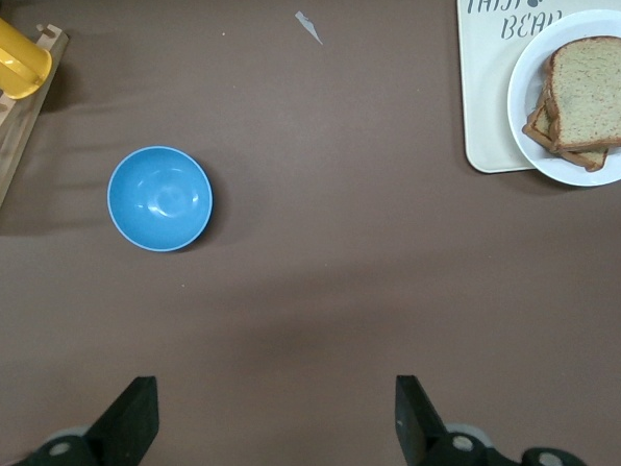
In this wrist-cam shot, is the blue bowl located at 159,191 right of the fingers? No.
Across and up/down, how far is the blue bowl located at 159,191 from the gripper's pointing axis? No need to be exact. It's 19cm to the left and 8cm up.
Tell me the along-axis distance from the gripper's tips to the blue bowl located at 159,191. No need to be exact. Something like 39cm.
